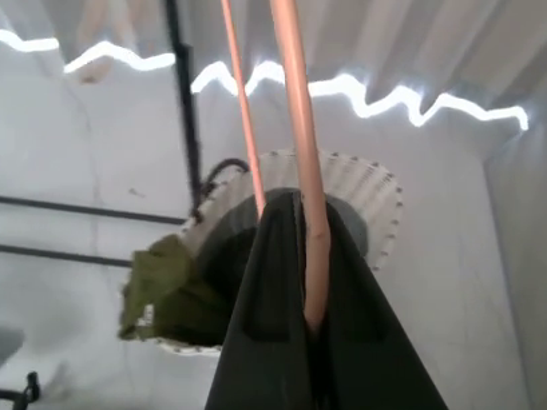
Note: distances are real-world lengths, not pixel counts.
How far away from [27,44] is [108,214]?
0.677 m

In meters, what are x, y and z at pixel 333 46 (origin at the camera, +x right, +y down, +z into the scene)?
(0.183, -0.484, 1.332)

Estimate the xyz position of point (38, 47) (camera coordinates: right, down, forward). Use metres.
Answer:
(-0.779, -0.523, 1.412)

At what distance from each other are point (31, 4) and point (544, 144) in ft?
5.081

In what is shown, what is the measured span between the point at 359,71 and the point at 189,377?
41.63 inches

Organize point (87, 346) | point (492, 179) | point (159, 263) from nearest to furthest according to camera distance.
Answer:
point (159, 263), point (87, 346), point (492, 179)

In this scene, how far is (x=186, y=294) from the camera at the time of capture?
75.7cm

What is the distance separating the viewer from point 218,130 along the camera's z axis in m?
1.382

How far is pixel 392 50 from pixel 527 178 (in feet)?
1.773

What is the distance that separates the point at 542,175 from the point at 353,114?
585mm

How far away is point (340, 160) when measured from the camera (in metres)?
0.868

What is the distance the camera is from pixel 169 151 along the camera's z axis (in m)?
1.333

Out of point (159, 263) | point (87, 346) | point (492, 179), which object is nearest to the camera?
point (159, 263)

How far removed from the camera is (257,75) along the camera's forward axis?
1.441m

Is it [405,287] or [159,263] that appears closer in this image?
[159,263]

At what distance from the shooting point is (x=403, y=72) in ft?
4.537

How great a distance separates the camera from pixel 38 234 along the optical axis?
1.182 metres

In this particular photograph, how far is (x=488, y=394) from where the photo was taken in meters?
1.128

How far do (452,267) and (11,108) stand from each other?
1.439m

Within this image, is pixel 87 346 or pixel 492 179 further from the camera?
pixel 492 179

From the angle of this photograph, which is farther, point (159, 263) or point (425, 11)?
point (425, 11)

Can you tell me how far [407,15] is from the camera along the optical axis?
3.873 feet

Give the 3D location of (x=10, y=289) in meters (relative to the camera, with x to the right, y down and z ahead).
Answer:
(-0.702, 0.225, 1.115)
